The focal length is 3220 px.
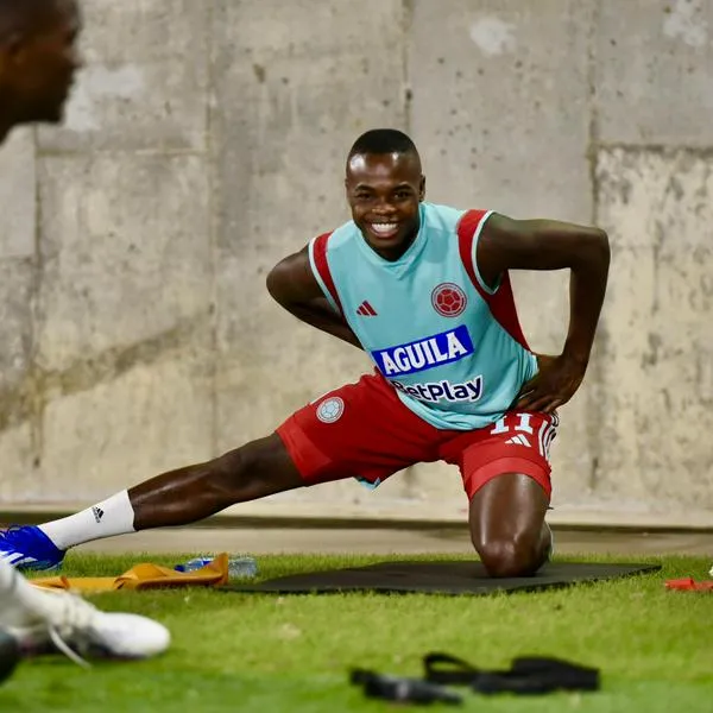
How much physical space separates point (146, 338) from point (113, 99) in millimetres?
1267

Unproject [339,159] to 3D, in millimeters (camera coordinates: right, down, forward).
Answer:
(-88, -1003, 16453)

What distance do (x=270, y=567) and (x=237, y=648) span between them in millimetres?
3829

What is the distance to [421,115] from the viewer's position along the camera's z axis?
16.3 meters

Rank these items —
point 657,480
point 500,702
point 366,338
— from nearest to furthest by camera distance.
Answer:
point 500,702
point 366,338
point 657,480

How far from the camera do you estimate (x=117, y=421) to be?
16734 mm

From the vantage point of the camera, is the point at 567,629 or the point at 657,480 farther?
the point at 657,480

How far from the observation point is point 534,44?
52.7 ft

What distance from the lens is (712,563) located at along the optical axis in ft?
35.5

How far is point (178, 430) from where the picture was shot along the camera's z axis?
16.6 meters

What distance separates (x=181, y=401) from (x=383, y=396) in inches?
263

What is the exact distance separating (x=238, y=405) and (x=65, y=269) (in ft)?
3.89

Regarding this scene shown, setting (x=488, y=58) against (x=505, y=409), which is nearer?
(x=505, y=409)

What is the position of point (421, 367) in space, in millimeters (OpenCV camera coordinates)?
(193, 34, 9633)

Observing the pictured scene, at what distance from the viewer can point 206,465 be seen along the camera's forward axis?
1012cm

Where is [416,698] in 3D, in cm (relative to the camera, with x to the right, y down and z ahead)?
(10, 57, 537)

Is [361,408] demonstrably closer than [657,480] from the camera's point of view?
Yes

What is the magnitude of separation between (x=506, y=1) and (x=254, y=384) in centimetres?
234

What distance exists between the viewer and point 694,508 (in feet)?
51.9

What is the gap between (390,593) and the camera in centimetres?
858

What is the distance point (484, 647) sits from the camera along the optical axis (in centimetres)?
671

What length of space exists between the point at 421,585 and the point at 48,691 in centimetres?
322

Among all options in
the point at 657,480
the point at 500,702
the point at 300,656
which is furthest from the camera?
the point at 657,480
